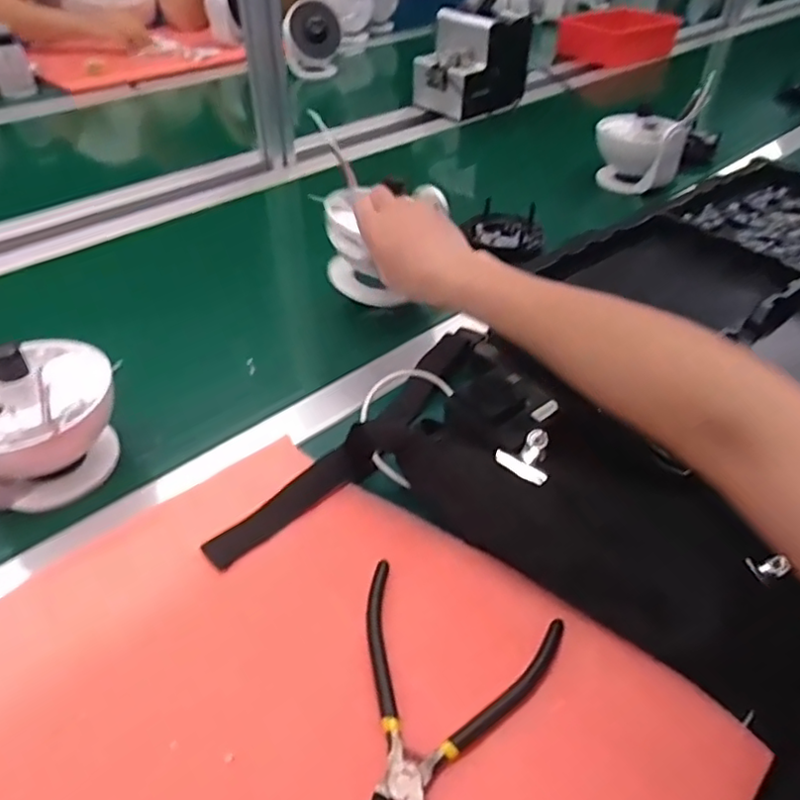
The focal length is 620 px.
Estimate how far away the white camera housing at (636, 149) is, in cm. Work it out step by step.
Endpoints: (594, 133), (688, 133)
True size ≈ 13.7 cm
Size in pixels = 688 - 594 = 94 px
Depth = focal length · true size / size in pixels = 620 · 13.7 / 94 = 90.4 cm
